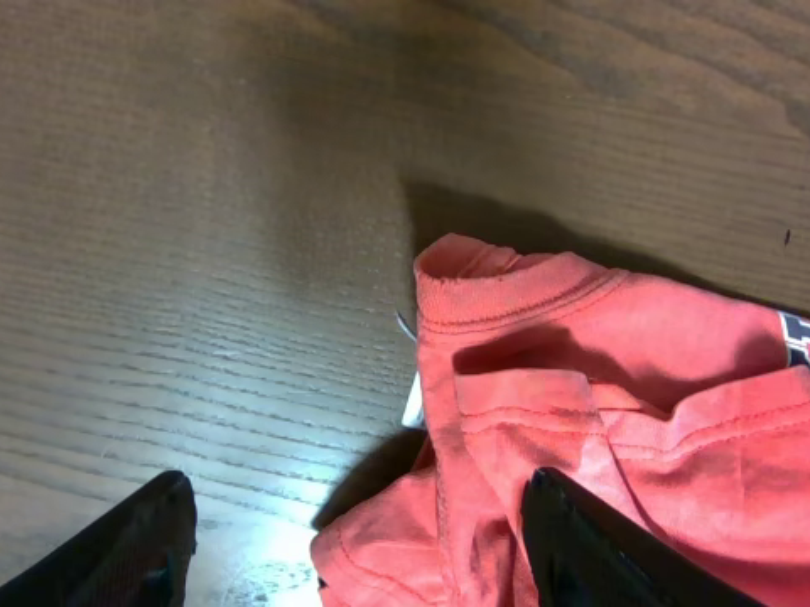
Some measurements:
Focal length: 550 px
(1) How far to the left or right of where the gripper is pointing is the t-shirt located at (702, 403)? Tell me briefly.
Solution: Approximately 0.122 meters to the right.
(2) How far off is the t-shirt from whoever took this picture? Tell me briefly.
Solution: Maybe 0.193 meters.
